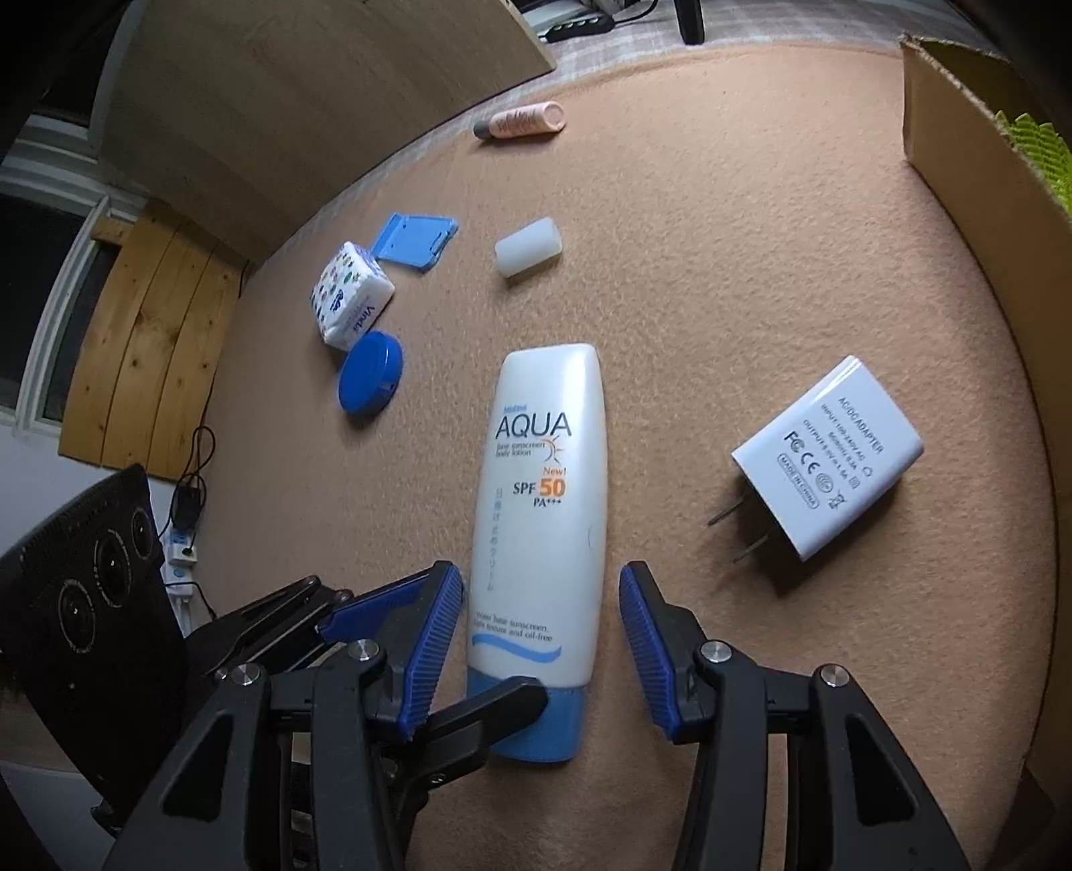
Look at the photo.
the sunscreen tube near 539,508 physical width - 1.7 in
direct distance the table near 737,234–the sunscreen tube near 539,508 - 4.9 in
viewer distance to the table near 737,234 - 5.0 in
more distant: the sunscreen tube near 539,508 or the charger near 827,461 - the sunscreen tube
